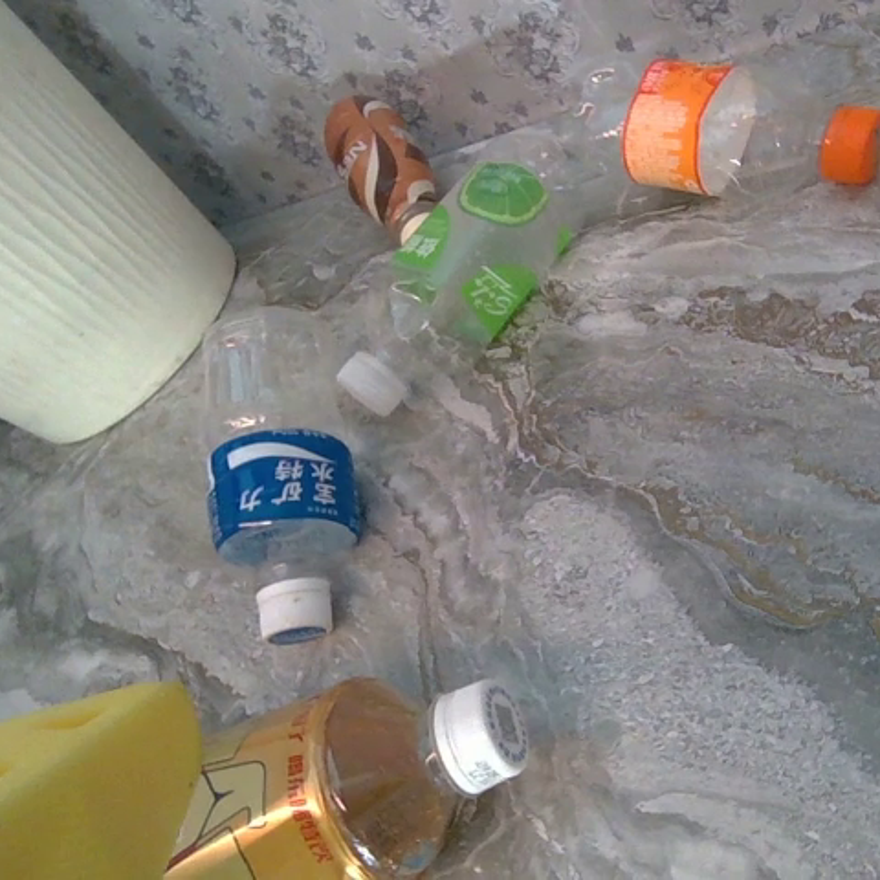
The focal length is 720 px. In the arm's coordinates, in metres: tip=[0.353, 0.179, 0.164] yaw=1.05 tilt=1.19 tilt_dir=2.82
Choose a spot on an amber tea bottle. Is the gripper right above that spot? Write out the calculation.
Amber tea bottle: pixel (327, 780)
Spot straight below the gripper: (797, 875)
Offset right in the image ≈ -0.115 m
Offset up in the image ≈ 0.025 m
Image right, in the arm's axes = (cos(yaw), sin(yaw)) = (cos(1.05), sin(1.05)) = (0.498, 0.867)
Image up, in the arm's axes = (-sin(yaw), cos(yaw)) = (-0.867, 0.498)
Move = offset right · image right + offset up · image up = -0.115 · (0.498, 0.867) + 0.025 · (-0.867, 0.498) = (-0.079, -0.087) m
Goal = tip + move = (0.353, 0.179) + (-0.079, -0.087) = (0.274, 0.092) m
Length of the move = √((-0.079)² + (-0.087)²) = 0.118 m
Lined up (within 0.02 m)? 0.118 ≥ 0.02, so no
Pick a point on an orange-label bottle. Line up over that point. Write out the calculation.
Orange-label bottle: pixel (725, 127)
Spot straight below the gripper: (797, 875)
Offset right in the image ≈ 0.048 m, ignoring height (the point only appears left of the landing spot because of the viewpoint)
Offset up in the image ≈ 0.279 m
Image right, in the arm's axes = (cos(yaw), sin(yaw)) = (cos(1.05), sin(1.05)) = (0.498, 0.867)
Image up, in the arm's axes = (-sin(yaw), cos(yaw)) = (-0.867, 0.498)
Move = offset right · image right + offset up · image up = 0.048 · (0.498, 0.867) + 0.279 · (-0.867, 0.498) = (-0.218, 0.181) m
Goal = tip + move = (0.353, 0.179) + (-0.218, 0.181) = (0.135, 0.360) m
Length of the move = √((-0.218)² + 0.181²) = 0.283 m
Lined up already (within 0.02 m)? 0.283 ≥ 0.02, so no
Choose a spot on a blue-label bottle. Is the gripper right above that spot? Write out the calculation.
Blue-label bottle: pixel (279, 483)
Spot straight below the gripper: (797, 875)
Offset right in the image ≈ -0.172 m
Offset up in the image ≈ 0.155 m
Image right, in the arm's axes = (cos(yaw), sin(yaw)) = (cos(1.05), sin(1.05)) = (0.498, 0.867)
Image up, in the arm's axes = (-sin(yaw), cos(yaw)) = (-0.867, 0.498)
Move = offset right · image right + offset up · image up = -0.172 · (0.498, 0.867) + 0.155 · (-0.867, 0.498) = (-0.220, -0.072) m
Goal = tip + move = (0.353, 0.179) + (-0.220, -0.072) = (0.133, 0.107) m
Length of the move = √((-0.220)² + (-0.072)²) = 0.231 m
Lined up (within 0.02 m)? 0.231 ≥ 0.02, so no
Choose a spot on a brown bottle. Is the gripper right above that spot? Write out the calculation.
Brown bottle: pixel (380, 156)
Spot straight below the gripper: (797, 875)
Offset right in the image ≈ -0.149 m
Offset up in the image ≈ 0.396 m
Image right, in the arm's axes = (cos(yaw), sin(yaw)) = (cos(1.05), sin(1.05)) = (0.498, 0.867)
Image up, in the arm's axes = (-sin(yaw), cos(yaw)) = (-0.867, 0.498)
Move = offset right · image right + offset up · image up = -0.149 · (0.498, 0.867) + 0.396 · (-0.867, 0.498) = (-0.418, 0.068) m
Goal = tip + move = (0.353, 0.179) + (-0.418, 0.068) = (-0.065, 0.247) m
Length of the move = √((-0.418)² + 0.068²) = 0.423 m
Lined up (within 0.02 m)? 0.423 ≥ 0.02, so no
